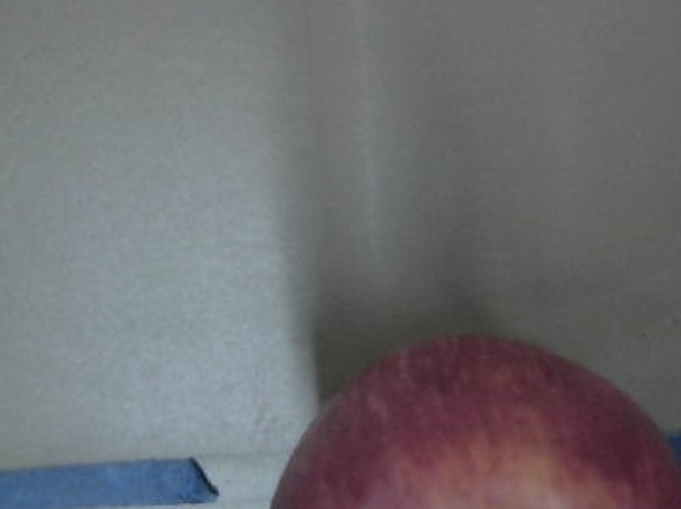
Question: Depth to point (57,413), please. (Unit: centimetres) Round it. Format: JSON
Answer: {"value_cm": 19}

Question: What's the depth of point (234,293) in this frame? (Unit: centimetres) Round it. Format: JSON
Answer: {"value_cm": 18}

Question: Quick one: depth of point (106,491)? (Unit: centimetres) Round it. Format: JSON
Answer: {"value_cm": 19}

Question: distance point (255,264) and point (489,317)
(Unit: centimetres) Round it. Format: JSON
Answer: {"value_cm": 5}

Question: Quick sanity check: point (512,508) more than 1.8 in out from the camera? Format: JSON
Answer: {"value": true}

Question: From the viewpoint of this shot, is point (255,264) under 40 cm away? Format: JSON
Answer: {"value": true}

